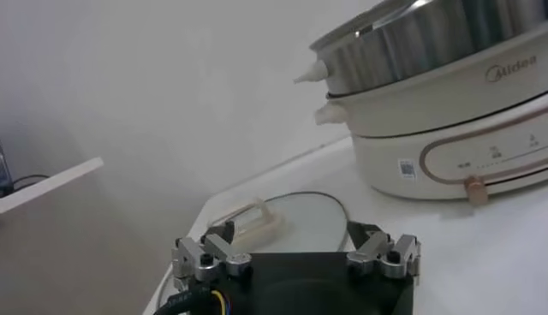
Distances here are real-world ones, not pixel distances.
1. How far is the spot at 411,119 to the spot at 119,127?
70.4 cm.
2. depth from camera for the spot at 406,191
32.9 cm.
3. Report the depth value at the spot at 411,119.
28.4 cm.
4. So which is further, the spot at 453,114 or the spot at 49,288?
The spot at 49,288.
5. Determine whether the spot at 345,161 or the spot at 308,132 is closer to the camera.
The spot at 345,161.
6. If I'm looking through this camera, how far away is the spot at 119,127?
73.1 cm.
